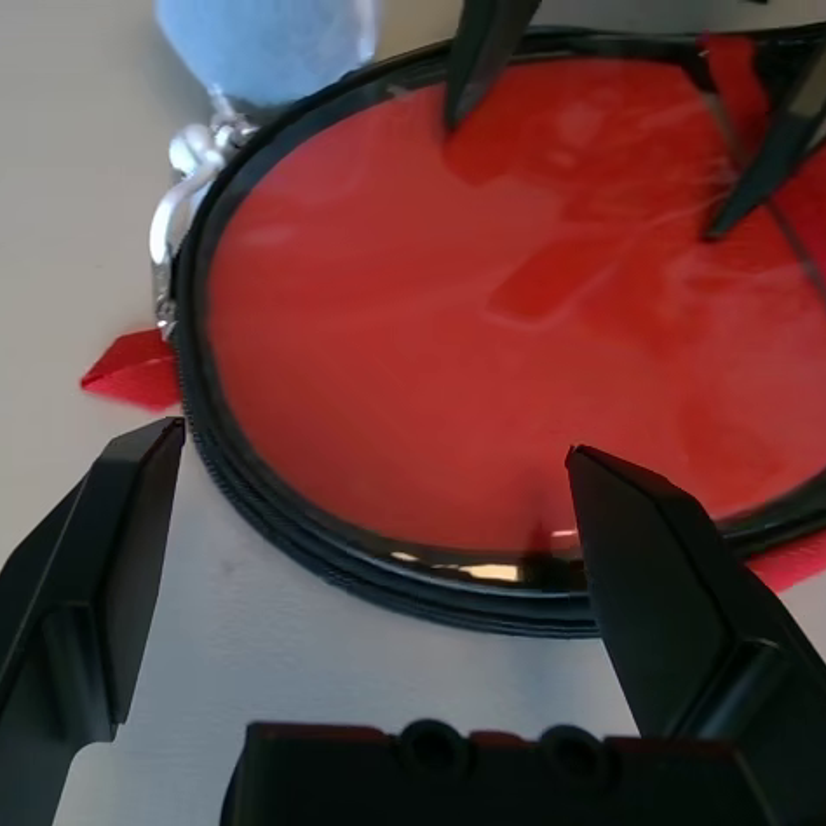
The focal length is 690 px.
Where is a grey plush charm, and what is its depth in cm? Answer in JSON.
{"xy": [267, 53], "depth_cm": 20.1}
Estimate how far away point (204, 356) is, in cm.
16.8
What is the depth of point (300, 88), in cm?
21.2
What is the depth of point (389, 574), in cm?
13.8
